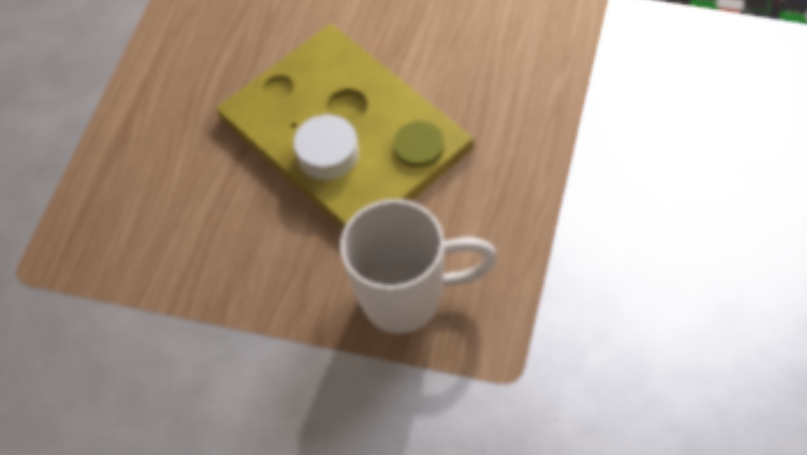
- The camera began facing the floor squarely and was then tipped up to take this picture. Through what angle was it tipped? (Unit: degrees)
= 31
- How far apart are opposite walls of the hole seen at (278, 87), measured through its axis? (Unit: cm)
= 2.6
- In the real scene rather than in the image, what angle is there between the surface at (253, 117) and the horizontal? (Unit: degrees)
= 0
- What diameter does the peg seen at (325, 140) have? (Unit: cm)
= 5.0
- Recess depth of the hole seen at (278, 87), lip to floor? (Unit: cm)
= 0.7
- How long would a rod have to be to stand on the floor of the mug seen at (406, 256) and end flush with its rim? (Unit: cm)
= 7.8
